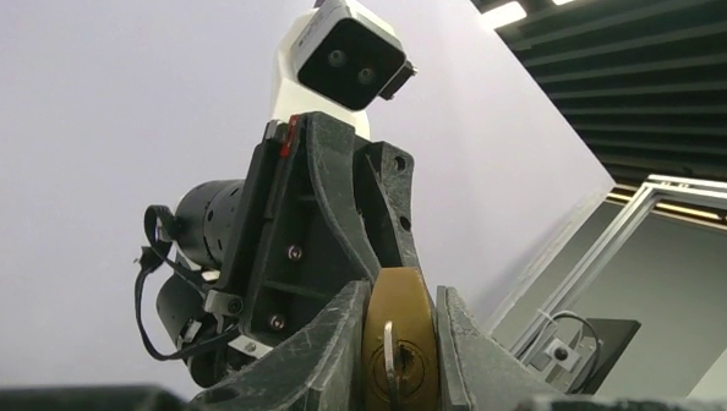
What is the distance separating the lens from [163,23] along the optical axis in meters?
0.776

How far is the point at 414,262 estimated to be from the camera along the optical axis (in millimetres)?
221

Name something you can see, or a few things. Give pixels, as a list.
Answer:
- thin silver key (389, 356)
- padlock (399, 404)

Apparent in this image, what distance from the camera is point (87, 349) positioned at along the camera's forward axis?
2.617 feet

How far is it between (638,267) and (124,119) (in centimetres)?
338.9

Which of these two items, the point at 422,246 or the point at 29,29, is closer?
the point at 29,29

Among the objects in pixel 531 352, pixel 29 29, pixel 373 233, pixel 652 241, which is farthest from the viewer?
pixel 652 241

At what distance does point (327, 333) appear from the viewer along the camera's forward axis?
103 mm

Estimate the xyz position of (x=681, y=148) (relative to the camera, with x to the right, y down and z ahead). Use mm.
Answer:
(1841, -334, 2897)

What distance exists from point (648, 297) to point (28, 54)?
330.3cm

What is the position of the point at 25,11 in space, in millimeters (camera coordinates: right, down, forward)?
(-425, -244, 735)

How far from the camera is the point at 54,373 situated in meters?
0.790

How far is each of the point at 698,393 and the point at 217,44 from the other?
8.933ft

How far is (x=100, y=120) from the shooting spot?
0.769 metres

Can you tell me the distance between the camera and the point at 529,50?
3258 millimetres

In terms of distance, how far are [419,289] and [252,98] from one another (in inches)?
29.10

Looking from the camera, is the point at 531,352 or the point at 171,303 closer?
the point at 171,303

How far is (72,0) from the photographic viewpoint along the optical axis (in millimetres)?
746
